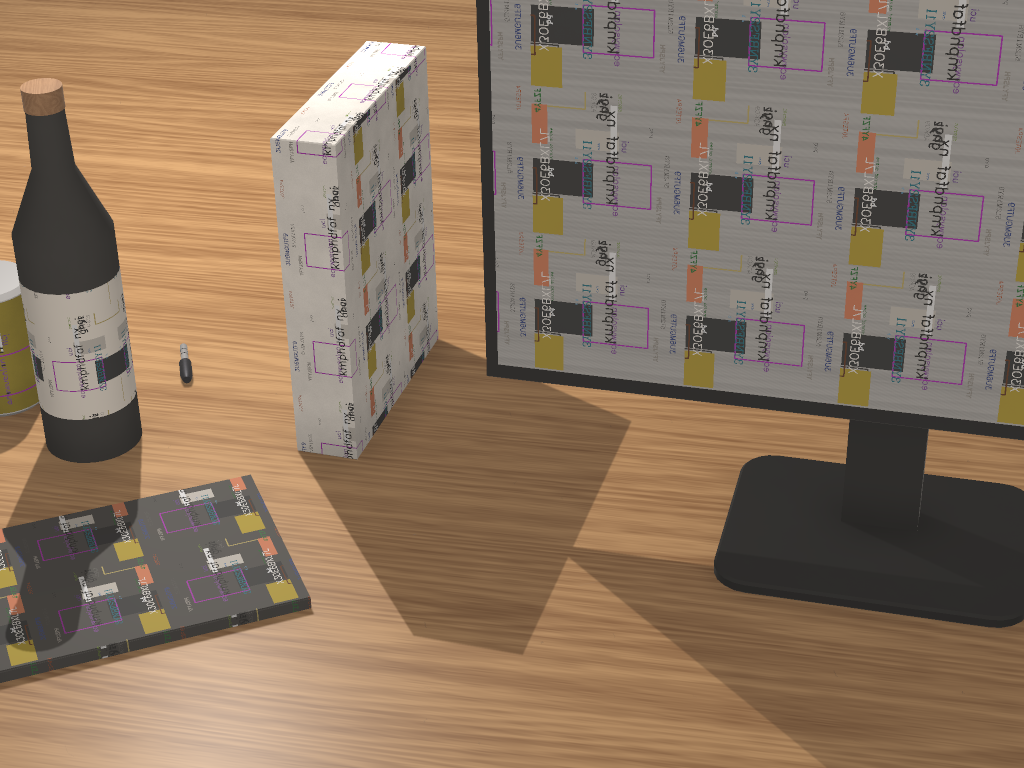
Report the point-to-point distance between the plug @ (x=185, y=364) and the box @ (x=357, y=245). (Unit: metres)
~0.25 metres
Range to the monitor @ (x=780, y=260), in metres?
~1.32 metres
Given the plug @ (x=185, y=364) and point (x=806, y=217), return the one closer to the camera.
Point (x=806, y=217)
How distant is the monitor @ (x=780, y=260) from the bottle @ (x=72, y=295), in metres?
~0.53 metres
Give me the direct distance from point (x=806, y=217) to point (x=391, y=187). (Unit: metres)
~0.37 metres
